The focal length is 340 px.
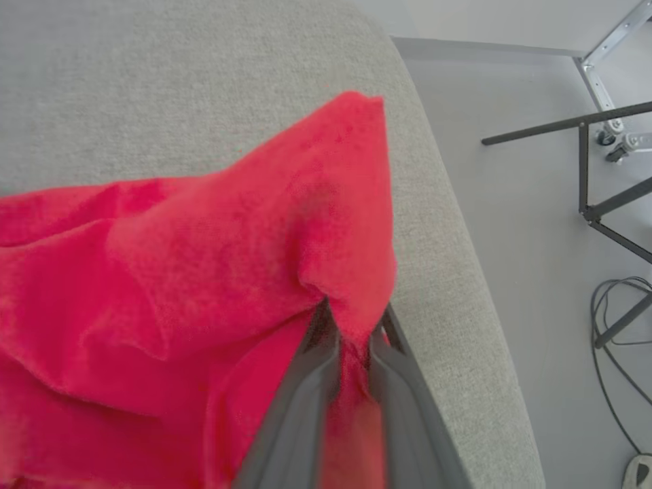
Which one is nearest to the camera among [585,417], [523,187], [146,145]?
[146,145]

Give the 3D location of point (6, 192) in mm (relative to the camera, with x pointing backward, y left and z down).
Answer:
(-177, 164, -27)

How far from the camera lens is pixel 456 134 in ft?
2.53

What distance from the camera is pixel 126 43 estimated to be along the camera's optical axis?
23.1 cm

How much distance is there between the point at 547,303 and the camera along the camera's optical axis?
0.69 m

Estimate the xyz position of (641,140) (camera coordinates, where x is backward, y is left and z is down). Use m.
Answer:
(-0.854, -0.888, -0.293)

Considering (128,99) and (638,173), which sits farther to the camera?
(638,173)

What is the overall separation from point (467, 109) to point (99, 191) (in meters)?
0.83

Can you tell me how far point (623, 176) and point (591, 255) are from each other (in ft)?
0.94

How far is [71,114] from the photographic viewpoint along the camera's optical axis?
201mm

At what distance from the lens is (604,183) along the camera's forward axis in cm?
83.2

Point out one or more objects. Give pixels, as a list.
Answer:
- garment [154,271]

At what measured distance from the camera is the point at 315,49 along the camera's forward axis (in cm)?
26.7

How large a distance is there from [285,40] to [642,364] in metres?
1.00

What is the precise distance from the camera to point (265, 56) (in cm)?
25.2

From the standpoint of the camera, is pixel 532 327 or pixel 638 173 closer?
pixel 532 327

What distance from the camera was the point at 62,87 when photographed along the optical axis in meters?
0.21

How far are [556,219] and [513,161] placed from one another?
6.95 inches
